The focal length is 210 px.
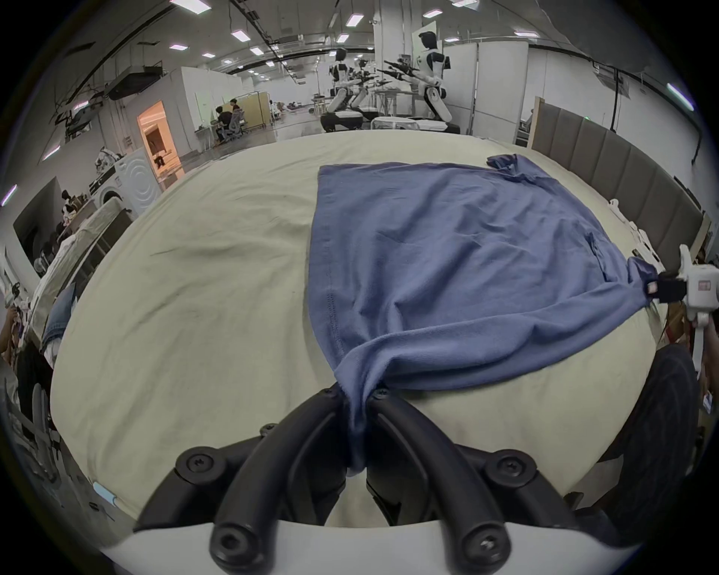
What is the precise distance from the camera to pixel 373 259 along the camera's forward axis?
0.676ft

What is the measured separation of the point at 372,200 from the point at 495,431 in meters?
0.303

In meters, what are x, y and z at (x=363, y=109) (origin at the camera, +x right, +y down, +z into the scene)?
(0.080, -3.842, 3.514)

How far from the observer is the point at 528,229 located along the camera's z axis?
0.251m

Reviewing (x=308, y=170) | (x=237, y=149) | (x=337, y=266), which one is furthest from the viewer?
(x=237, y=149)

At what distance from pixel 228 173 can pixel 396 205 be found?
0.537 m

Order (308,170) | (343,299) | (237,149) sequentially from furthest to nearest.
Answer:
(237,149) > (308,170) > (343,299)

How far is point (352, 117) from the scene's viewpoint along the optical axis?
9.095ft

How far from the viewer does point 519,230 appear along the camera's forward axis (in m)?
0.248

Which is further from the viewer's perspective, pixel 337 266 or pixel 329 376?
pixel 337 266

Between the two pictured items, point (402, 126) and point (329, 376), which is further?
point (402, 126)

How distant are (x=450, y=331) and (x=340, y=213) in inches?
7.99

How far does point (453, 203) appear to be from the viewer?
282 mm

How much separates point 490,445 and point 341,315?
5.99 inches

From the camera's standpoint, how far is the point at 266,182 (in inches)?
14.93

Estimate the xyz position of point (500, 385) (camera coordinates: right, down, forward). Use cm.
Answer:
(10.2, 7.1, 12.2)

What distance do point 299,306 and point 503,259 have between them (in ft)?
0.686

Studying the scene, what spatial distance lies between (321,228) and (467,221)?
7.42 inches

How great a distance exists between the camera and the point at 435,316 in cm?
16.1

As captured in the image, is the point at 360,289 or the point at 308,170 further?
the point at 308,170

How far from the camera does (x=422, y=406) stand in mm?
120

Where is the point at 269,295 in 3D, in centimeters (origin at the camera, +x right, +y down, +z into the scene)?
(-8.4, 0.6, 18.9)

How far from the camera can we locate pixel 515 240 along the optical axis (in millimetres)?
231
